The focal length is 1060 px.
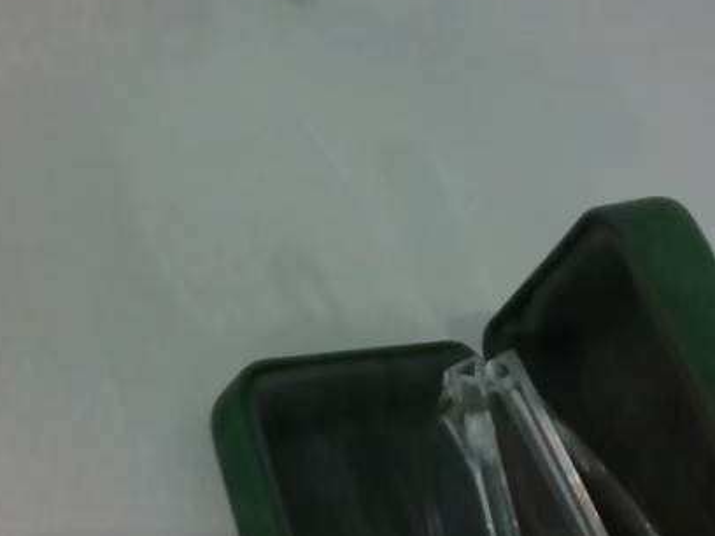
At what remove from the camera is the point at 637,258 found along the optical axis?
17.9 centimetres

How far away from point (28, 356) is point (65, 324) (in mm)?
10

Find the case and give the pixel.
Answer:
(263, 484)

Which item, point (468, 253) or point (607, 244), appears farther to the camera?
point (468, 253)

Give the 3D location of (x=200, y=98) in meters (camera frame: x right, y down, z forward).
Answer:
(-0.037, -0.040, 0.252)

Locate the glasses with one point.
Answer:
(498, 466)

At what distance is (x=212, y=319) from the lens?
220 mm

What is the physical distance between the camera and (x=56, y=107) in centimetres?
23.0

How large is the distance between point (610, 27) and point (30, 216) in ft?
0.724

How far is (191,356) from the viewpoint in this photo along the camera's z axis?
213mm

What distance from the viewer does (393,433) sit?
20.9 centimetres

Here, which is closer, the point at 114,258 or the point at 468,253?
the point at 114,258

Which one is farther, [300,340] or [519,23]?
[519,23]

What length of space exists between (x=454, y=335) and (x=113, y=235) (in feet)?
0.277

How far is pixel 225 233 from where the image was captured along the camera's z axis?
0.234 meters

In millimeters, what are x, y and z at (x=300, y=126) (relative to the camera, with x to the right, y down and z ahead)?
(-14, -35, 264)

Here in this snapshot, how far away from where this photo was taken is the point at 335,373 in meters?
0.199

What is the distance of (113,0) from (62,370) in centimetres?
10.1

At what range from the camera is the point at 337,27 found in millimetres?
292
